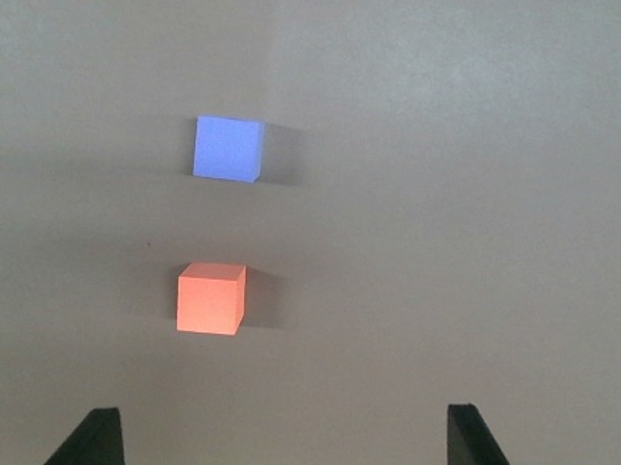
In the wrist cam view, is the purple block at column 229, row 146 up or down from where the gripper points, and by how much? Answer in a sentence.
From the hand camera's perspective, the purple block at column 229, row 146 is offset from the gripper centerline by 8.2 cm up.

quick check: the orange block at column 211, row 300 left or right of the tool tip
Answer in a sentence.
The orange block at column 211, row 300 lies to the gripper's left.

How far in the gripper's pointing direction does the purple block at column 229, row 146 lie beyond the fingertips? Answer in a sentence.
The remaining forward travel before the fingers are even with the purple block at column 229, row 146 is 38.8 cm.

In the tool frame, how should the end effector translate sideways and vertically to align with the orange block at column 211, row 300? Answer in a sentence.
To line the gripper up with the orange block at column 211, row 300 in its own frame, it should move 10.0 cm left and 7.6 cm down.

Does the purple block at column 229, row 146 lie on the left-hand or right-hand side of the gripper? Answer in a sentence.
To reach the purple block at column 229, row 146, the hand has to go left.

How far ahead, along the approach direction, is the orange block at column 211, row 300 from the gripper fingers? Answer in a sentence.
Depth-wise, along the approach, the orange block at column 211, row 300 lies in front of the fingers by 40.5 cm.

